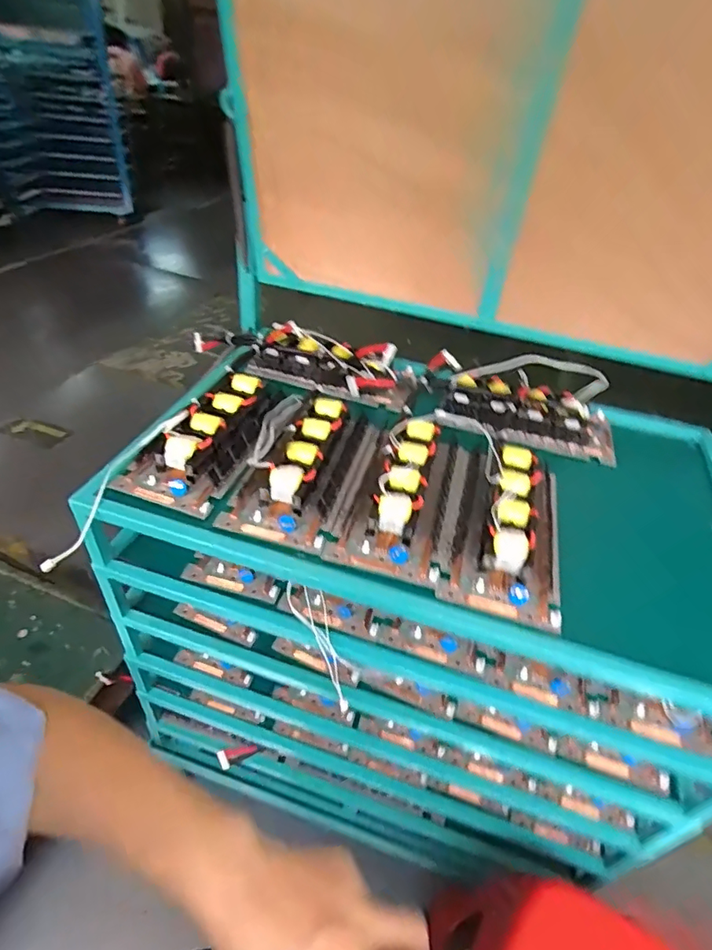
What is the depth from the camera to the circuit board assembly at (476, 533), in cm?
65.7
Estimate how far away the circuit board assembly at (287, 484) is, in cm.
71.1
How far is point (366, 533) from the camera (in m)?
0.627
